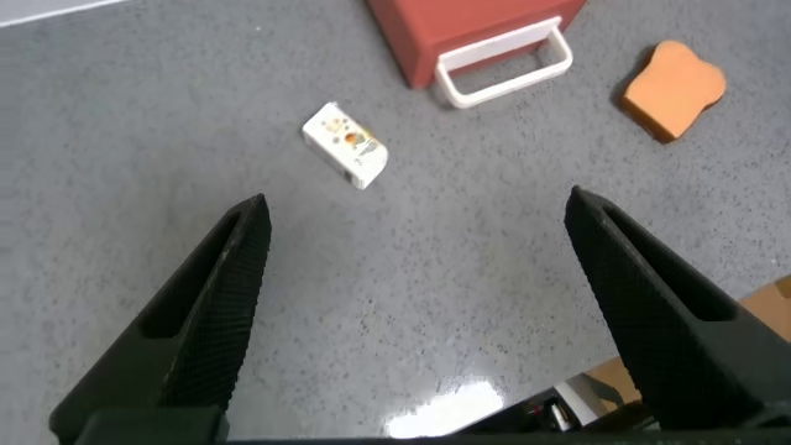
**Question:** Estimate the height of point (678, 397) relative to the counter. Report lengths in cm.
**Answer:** Its height is 32.1 cm.

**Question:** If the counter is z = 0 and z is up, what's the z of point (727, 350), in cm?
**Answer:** It's 33.2 cm up.

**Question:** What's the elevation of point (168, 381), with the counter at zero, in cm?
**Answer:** It's 32.4 cm up.

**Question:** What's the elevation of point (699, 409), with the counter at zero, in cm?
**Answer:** Its height is 32.6 cm.

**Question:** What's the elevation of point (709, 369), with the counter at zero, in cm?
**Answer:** It's 33.0 cm up.

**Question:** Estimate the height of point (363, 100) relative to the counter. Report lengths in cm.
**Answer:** Its height is 0.0 cm.

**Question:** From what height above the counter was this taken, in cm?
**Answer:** It's 39.8 cm up.

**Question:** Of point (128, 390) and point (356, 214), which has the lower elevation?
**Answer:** It's point (356, 214).

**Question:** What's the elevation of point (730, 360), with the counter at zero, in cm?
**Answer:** Its height is 33.3 cm.

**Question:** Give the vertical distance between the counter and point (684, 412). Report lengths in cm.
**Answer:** Its height is 32.2 cm.

